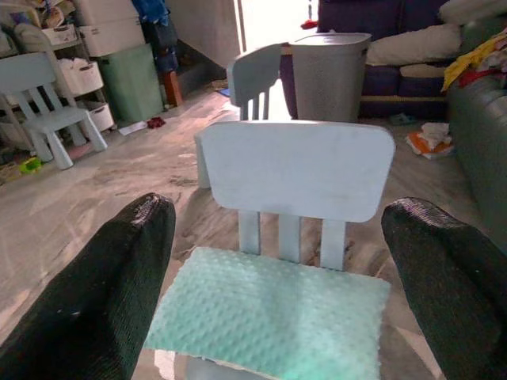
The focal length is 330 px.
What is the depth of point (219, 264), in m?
0.670
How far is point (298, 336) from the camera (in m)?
0.529
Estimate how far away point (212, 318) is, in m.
0.580
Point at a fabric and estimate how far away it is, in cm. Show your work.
Location: (272, 317)
Edge pixels: (164, 296), (377, 338)
Apparent size = √((377 − 164)² + (338 − 296)²) = 217 px
Real size ≈ 39.9 cm
Distance from the camera = focal length × real size ÷ apparent size = 330 × 39.9 ÷ 217 = 60.7 cm
